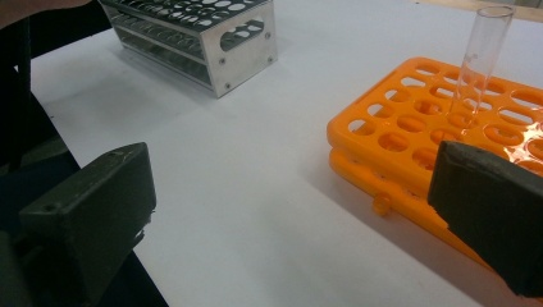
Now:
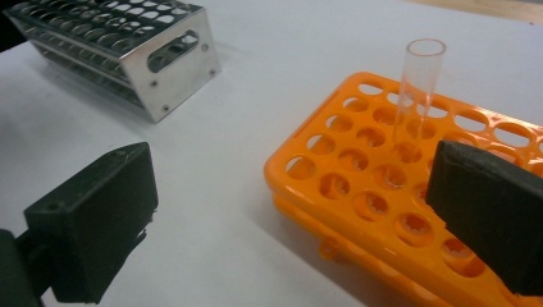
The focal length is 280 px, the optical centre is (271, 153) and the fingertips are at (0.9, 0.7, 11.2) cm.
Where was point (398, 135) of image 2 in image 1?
[455, 106]
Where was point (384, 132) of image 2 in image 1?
[441, 104]
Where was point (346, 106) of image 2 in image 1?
[404, 83]
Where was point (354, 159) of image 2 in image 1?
[411, 123]
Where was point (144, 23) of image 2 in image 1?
[218, 9]
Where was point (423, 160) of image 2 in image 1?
[479, 127]
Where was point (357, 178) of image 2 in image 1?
[416, 138]
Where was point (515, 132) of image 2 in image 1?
out of view
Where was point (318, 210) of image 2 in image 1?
[380, 160]
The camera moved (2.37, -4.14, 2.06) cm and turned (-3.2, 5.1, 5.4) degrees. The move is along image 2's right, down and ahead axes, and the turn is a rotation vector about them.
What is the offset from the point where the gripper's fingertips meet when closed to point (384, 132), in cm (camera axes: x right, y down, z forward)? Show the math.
Same point in image 1: (441, 104)
Lens distortion: small
With the camera's turn undone = (441, 104) rotated by (3.2, -5.1, -5.4) degrees = (405, 76)
Shift in y = 76 - 132 = -56 px
Pixels from centre = 76 - 153 = -77 px
Depth = (focal length * move down - pixels from centre * move ahead) / shift = (280 * (-4.14) - (-77) * 2.06) / (-56) = (-1159.2 - (-158.62)) / (-56) = -1000.58 / (-56) = 17.9 cm
Right of the camera = (x - centre x) * depth / focal length = (384 - 271) * 17.9 / 280 = 7.2 cm
Down from the camera = (y - centre y) * depth / focal length = (132 - 153) * 17.9 / 280 = -1.3 cm
Offset = (right, down, depth) - fingertips = (7.2, -1.3, 17.9) - (0.9, 0.7, 11.2) = (6.3, -2.0, 6.7) cm
Would closing now pinch that exact spot? no
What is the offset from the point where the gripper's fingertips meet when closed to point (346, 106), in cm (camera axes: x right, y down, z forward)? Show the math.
Same point in image 1: (404, 83)
Lens distortion: small
With the camera's turn undone = (404, 83) rotated by (3.2, -5.1, -5.4) degrees = (369, 58)
Shift in y = 58 - 106 = -48 px
Pixels from centre = 58 - 153 = -95 px
Depth = (focal length * move down - pixels from centre * move ahead) / shift = (280 * (-4.14) - (-95) * 2.06) / (-48) = (-1159.2 - (-195.7)) / (-48) = -963.5 / (-48) = 20.1 cm
Right of the camera = (x - centre x) * depth / focal length = (346 - 271) * 20.1 / 280 = 5.4 cm
Down from the camera = (y - centre y) * depth / focal length = (106 - 153) * 20.1 / 280 = -3.4 cm
Offset = (right, down, depth) - fingertips = (5.4, -3.4, 20.1) - (0.9, 0.7, 11.2) = (4.5, -4.1, 8.9) cm
Would closing now pinch that exact spot? no
